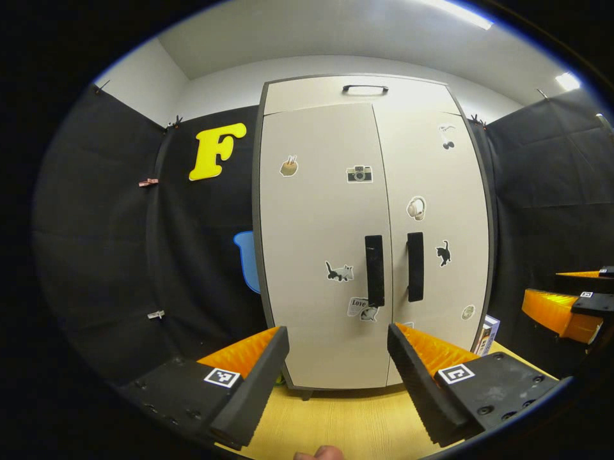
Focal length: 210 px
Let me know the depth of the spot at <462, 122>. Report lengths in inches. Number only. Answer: 13.0
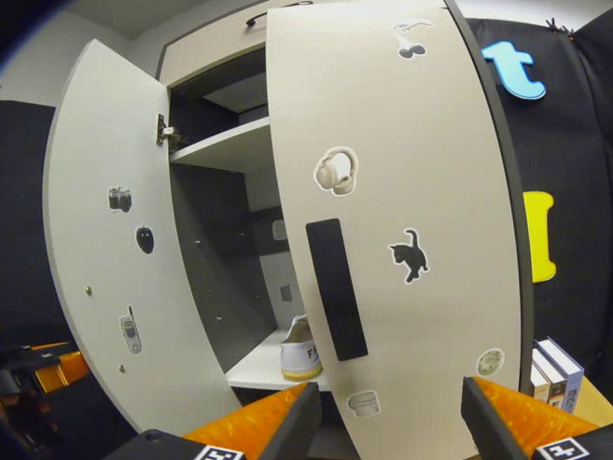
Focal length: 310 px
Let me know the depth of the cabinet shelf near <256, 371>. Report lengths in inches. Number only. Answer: 19.5
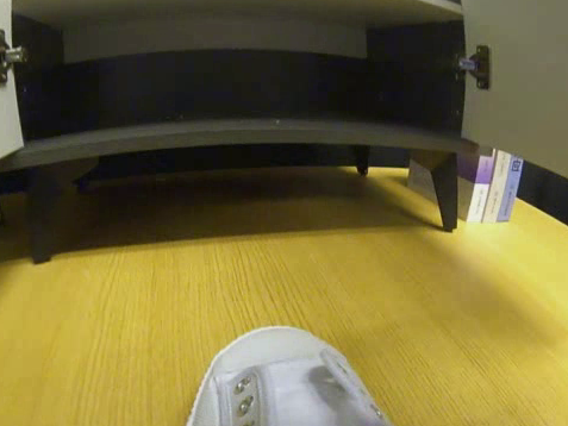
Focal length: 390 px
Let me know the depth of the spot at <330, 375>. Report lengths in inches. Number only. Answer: 6.4
